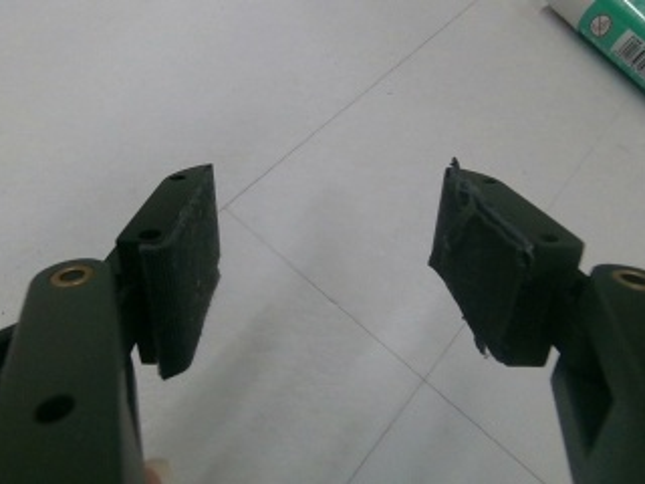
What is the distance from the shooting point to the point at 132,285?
0.077 metres

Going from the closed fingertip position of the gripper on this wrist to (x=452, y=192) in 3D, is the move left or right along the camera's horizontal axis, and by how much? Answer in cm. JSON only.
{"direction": "right", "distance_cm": 3.2}

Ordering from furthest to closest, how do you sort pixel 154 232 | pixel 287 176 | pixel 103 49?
pixel 103 49
pixel 287 176
pixel 154 232

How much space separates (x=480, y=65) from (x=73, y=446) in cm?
22.7

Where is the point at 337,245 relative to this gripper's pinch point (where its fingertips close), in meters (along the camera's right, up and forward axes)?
(0.007, -0.006, 0.054)

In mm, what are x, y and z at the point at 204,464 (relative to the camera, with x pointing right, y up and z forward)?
(-34, -64, 123)

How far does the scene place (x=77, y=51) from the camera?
0.631 ft

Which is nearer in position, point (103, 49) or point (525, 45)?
point (103, 49)

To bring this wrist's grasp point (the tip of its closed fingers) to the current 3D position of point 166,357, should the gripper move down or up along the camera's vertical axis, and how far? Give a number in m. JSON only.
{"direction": "down", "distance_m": 0.027}

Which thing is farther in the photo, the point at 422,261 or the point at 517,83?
the point at 517,83

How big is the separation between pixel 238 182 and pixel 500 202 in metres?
0.104

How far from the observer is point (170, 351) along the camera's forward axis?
8.2cm

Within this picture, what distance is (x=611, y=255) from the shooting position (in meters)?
0.173

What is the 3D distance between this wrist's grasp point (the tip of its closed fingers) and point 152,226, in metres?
0.041

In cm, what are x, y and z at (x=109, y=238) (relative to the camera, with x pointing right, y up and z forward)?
(-7.6, 0.1, 15.2)

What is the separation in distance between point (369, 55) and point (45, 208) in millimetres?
157

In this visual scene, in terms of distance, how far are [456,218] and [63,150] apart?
151mm

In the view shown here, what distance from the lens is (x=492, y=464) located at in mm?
132

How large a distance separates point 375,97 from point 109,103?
116 mm

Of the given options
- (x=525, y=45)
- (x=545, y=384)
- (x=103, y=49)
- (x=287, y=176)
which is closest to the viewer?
(x=545, y=384)

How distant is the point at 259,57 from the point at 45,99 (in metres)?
0.095

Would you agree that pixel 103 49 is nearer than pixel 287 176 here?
No

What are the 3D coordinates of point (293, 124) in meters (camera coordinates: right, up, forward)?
(-0.013, 0.050, 0.187)

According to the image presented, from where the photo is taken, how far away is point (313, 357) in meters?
0.141

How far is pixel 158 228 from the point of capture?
0.260 ft

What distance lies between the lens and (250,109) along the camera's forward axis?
0.187m

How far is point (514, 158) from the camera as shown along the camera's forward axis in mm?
191
